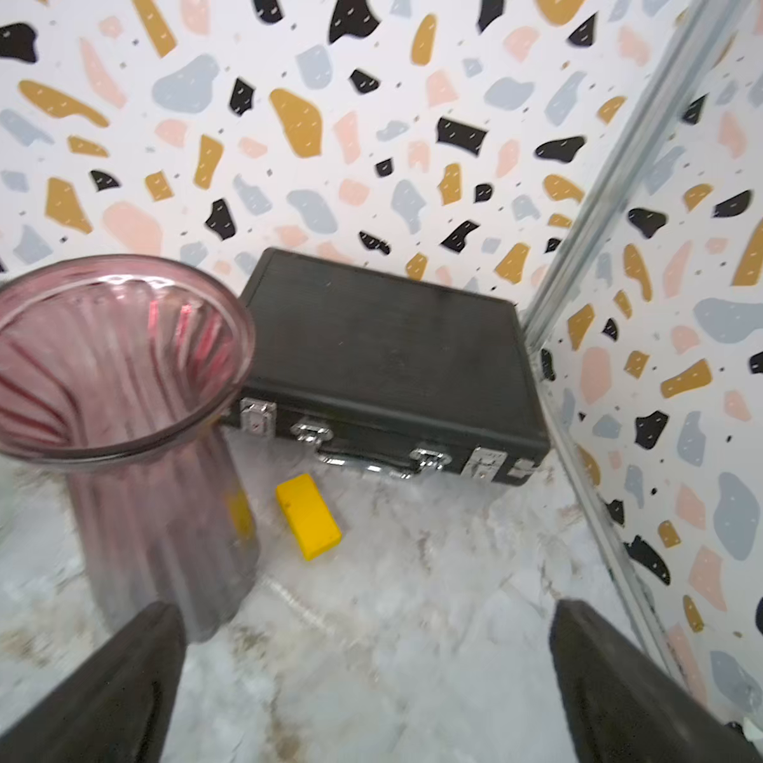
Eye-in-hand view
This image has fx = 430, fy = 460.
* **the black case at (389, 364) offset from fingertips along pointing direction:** 29 centimetres
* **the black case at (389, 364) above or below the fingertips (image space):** above
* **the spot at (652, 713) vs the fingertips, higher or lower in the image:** lower
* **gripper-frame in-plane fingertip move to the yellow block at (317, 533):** left: 4 centimetres, down: 16 centimetres
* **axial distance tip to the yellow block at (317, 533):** 18 centimetres
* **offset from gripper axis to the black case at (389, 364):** right: 1 centimetre, down: 7 centimetres
